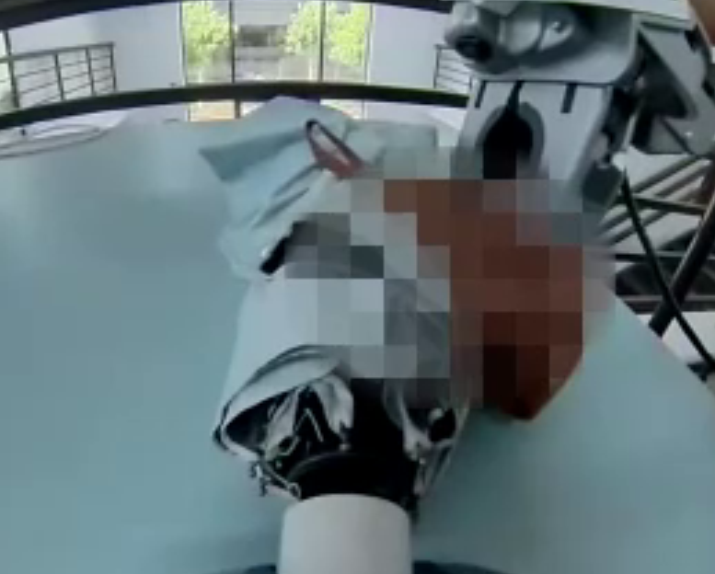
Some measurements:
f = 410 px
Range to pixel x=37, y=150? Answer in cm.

around 49.1 centimetres

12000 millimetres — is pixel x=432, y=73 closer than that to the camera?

yes

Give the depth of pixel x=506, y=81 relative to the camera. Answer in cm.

around 19.6 centimetres

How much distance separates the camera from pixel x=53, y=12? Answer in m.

around 0.563 metres

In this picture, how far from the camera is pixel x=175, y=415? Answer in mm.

around 145 millimetres

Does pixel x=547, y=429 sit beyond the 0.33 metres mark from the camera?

no

